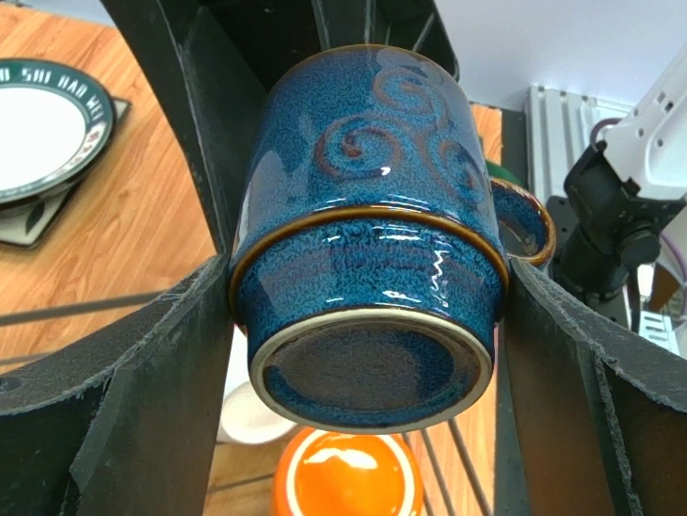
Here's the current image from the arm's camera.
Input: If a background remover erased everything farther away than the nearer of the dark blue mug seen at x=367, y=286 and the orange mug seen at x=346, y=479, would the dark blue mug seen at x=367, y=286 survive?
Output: yes
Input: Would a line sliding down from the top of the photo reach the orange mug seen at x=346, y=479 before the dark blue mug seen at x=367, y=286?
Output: no
